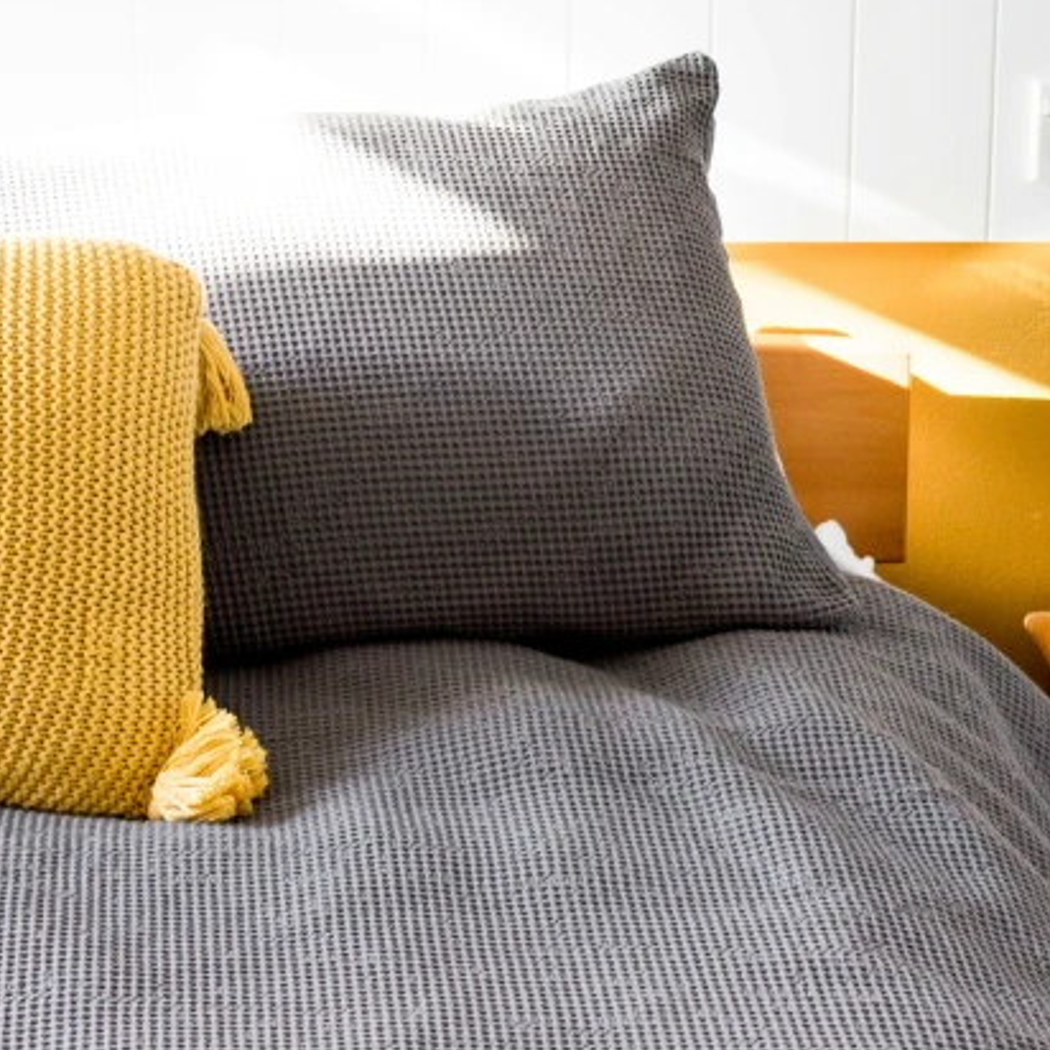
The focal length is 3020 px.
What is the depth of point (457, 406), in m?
1.791
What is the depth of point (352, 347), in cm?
179.1
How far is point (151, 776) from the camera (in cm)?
163.8
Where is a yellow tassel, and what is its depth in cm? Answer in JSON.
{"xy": [210, 768], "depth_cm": 162.4}
